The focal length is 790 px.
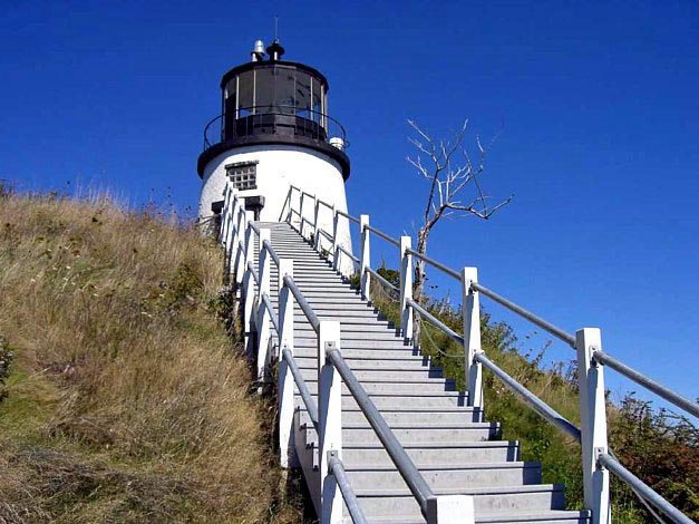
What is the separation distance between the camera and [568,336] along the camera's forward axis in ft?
16.5

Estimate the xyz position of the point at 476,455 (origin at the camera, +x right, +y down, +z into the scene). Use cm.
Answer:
(93, 142, 580)

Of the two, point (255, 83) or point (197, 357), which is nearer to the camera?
point (197, 357)

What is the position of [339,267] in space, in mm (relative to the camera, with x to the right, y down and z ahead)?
(-148, 74, 11617)

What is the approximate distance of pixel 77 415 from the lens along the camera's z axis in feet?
18.0

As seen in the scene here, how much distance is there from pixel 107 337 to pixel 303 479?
2300 mm

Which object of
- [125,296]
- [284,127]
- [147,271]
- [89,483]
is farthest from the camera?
[284,127]

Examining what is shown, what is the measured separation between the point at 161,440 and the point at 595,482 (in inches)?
111

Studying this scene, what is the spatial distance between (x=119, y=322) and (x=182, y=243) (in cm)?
510

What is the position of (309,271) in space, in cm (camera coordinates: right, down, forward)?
(-58, 14, 1147)

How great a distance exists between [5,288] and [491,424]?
4.66 m

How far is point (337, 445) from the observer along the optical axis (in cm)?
425

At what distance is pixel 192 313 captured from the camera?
361 inches

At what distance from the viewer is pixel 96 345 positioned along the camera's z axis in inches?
261

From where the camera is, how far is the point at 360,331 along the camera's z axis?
876 cm

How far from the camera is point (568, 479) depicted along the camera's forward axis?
21.0 ft

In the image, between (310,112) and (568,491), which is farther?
(310,112)

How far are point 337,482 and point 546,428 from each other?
438 centimetres

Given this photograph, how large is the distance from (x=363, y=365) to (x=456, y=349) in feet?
9.16

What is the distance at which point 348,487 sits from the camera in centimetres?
371

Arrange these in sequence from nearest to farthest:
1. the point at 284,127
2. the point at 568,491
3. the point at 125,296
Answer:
the point at 568,491 → the point at 125,296 → the point at 284,127

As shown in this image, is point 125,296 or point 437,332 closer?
point 125,296

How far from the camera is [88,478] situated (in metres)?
4.68
